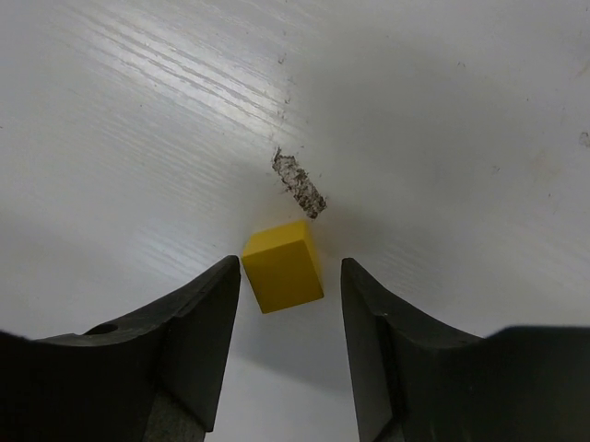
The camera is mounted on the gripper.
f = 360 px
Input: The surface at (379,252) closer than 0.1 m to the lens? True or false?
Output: false
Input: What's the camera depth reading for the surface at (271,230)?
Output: ~0.151 m
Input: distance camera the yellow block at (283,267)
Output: ~0.133 m
